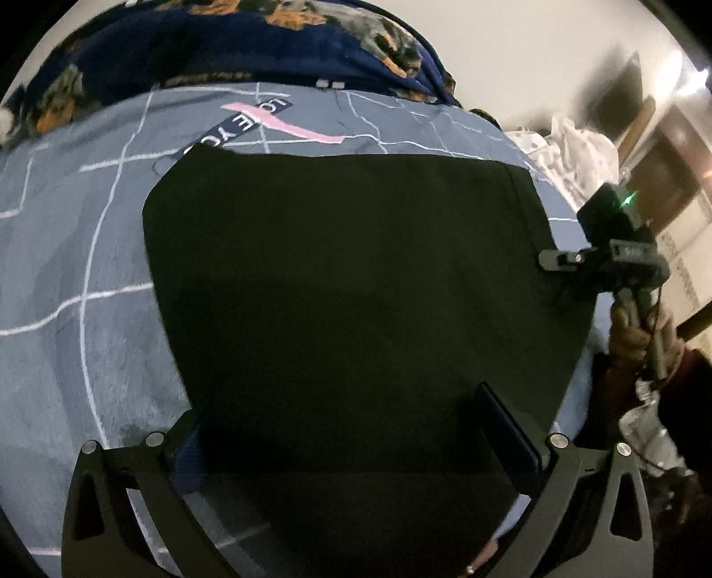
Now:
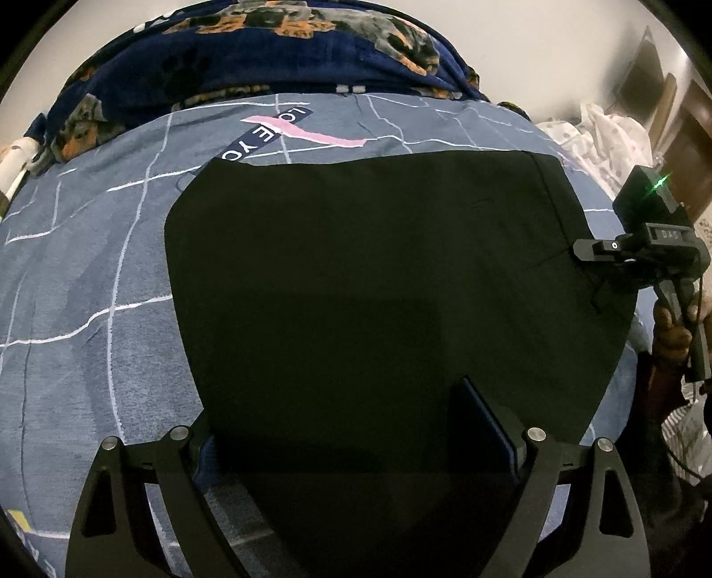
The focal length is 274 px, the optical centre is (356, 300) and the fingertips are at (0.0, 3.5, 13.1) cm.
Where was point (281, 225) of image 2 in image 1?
[264, 218]
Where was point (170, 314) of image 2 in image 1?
[147, 304]
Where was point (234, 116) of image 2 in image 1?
[214, 102]
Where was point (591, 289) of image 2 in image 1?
[554, 293]
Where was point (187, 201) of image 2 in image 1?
[167, 186]
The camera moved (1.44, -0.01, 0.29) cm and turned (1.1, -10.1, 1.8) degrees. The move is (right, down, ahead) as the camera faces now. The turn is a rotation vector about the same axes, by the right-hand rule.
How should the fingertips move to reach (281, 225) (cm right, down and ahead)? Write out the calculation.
In image 1: (264, 218)
Lens distortion: small
Corrected for the turn = (264, 218) rotated by (-1.1, 10.1, -1.8) degrees = (313, 229)
Shift in x = 313 − 281 = 32 px
Pixels from centre = 313 − 356 = -43 px
Depth = (focal length × move right − pixels from centre × move ahead) ÷ shift = (274 × 1.44 − (-43) × 0.29) ÷ 32 = (394.56 − (-12.47)) ÷ 32 = 407.03 ÷ 32 = 12.7 cm
Right of the camera ≈ -3.7 cm
Down from the camera ≈ -3.7 cm
From the fingertips = (right, down, depth) − fingertips = (-3.7, -3.7, 12.7) − (0.0, 3.5, 13.1) = (-3.7, -7.2, -0.4) cm
Is that point where the fingertips would close? no
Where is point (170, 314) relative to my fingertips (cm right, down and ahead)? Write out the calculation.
In image 1: (147, 304)
Lens distortion: too large to triangulate
Depth ≈ 11.3 cm
Right of the camera ≈ -9.2 cm
Down from the camera ≈ 0.7 cm
From the fingertips = (right, down, depth) − fingertips = (-9.2, 0.7, 11.3) − (0.0, 3.5, 13.1) = (-9.2, -2.8, -1.8) cm
Is that point where the fingertips would close? no
